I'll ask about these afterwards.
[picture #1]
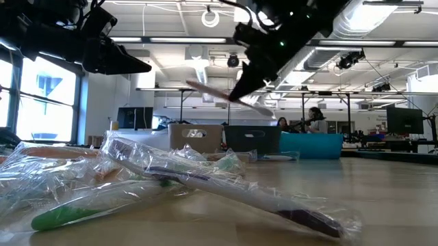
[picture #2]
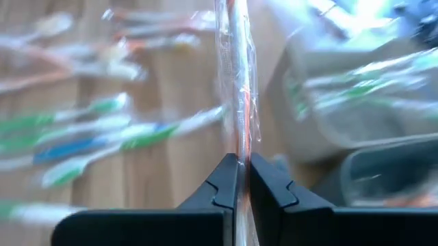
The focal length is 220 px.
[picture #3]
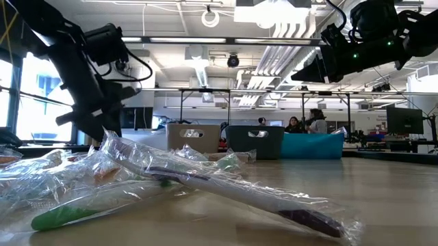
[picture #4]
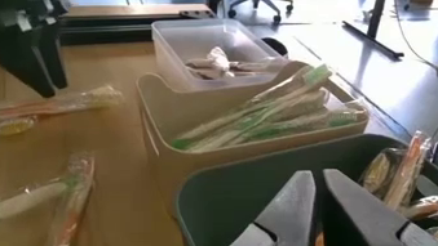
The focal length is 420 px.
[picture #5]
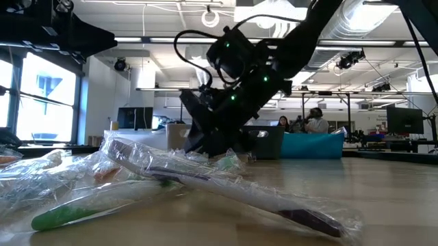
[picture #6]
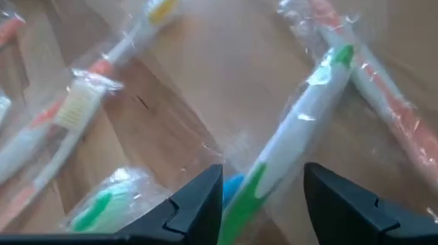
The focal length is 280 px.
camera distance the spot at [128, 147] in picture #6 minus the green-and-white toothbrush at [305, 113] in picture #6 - 0.046 m
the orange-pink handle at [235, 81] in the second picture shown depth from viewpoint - 0.111 m
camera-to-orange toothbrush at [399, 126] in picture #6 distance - 0.103 m
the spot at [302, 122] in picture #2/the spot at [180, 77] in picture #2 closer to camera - the spot at [302, 122] in picture #2
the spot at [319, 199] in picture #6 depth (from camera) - 0.086 m
